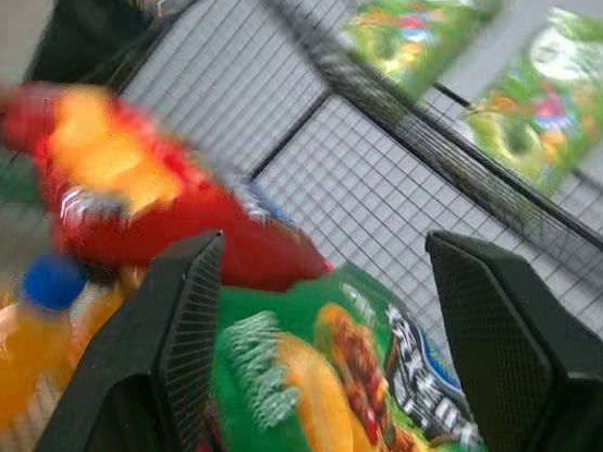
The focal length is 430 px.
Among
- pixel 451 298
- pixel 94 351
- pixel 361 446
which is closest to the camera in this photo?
pixel 94 351

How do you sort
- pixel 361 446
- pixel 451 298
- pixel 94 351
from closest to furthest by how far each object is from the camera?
pixel 94 351 < pixel 451 298 < pixel 361 446

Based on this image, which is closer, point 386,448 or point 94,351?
point 94,351

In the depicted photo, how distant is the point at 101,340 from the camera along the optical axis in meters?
0.07

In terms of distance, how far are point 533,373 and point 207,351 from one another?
55mm

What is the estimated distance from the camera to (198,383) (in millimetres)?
76

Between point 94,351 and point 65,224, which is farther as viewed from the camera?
point 65,224

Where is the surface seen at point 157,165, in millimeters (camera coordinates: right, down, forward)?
(-67, -28, 194)

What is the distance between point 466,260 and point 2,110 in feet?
0.70

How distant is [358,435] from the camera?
0.14 m

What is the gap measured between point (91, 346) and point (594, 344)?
2.99 inches

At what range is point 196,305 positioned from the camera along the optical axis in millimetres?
77

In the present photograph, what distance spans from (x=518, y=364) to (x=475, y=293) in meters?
0.02

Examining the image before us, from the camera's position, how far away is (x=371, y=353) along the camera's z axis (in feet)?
0.58

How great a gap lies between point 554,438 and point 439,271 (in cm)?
4.2

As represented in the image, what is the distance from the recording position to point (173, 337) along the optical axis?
0.213 ft

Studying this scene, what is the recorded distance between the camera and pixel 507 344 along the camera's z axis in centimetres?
7.0

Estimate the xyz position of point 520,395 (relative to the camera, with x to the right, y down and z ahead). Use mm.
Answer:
(34, 26, 67)

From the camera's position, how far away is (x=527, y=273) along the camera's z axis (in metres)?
0.08

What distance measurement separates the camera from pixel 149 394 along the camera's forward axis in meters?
0.06

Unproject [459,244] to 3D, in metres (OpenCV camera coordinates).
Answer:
(0.033, 0.004, 0.092)

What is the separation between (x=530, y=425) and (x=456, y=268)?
32mm
